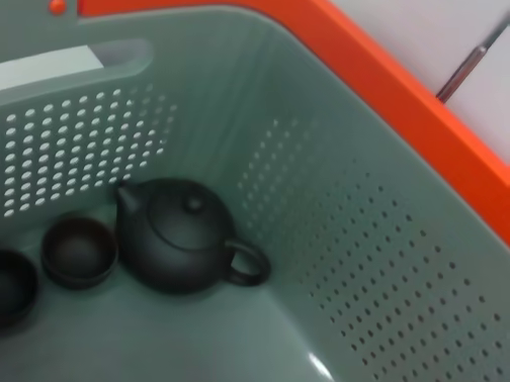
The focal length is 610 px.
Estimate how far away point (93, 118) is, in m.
0.355
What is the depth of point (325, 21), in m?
0.315
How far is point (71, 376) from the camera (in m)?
0.359
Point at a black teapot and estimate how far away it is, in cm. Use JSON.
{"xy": [180, 245], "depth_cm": 38.0}
